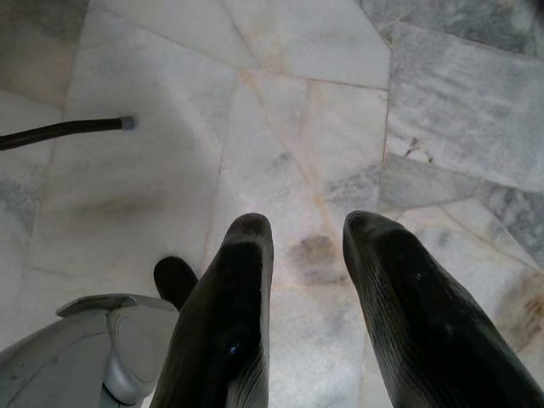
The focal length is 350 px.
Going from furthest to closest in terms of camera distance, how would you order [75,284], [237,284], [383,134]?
[383,134] > [75,284] > [237,284]

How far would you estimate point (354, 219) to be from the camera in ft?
0.305

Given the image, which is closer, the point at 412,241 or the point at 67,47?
the point at 412,241

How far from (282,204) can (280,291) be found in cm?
16.9

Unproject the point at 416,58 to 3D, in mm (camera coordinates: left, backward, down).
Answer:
(-316, -737, -308)

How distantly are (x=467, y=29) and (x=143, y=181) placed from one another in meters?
0.775

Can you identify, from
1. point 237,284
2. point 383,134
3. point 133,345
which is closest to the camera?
point 237,284

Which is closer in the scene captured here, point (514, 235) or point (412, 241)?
point (412, 241)

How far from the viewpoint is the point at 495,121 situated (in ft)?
2.397

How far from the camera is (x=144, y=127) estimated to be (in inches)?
26.93

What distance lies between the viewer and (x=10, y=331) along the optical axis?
2.036ft

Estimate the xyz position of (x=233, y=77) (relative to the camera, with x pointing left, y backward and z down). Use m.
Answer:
(0.079, -0.707, -0.254)

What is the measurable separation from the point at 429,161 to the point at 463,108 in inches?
5.70

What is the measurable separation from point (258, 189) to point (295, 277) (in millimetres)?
186

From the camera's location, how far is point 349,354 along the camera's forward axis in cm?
64.6

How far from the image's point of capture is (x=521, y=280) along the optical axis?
690mm

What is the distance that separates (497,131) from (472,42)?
0.676ft

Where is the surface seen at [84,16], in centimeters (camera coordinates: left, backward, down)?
(39.6, -72.0, -38.9)

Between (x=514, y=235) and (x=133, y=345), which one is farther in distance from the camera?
(x=514, y=235)

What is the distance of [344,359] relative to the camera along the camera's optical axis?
644 millimetres

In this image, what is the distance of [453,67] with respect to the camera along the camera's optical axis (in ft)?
2.430

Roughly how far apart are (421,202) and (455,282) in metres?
0.688

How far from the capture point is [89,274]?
0.641m
